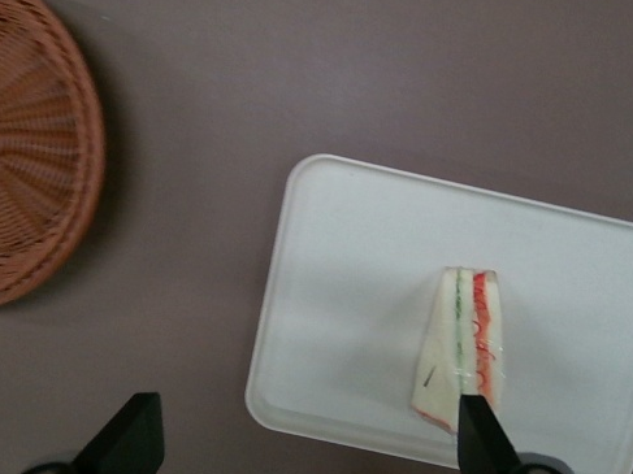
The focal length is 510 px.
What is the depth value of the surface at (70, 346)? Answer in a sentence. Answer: The depth is 49.9 cm.
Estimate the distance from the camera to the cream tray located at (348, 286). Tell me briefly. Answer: 46.5 cm.
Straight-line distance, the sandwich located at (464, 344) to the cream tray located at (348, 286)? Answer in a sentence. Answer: It comes to 11.6 cm.
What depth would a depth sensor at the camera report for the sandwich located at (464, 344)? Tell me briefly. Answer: Around 43.4 cm.
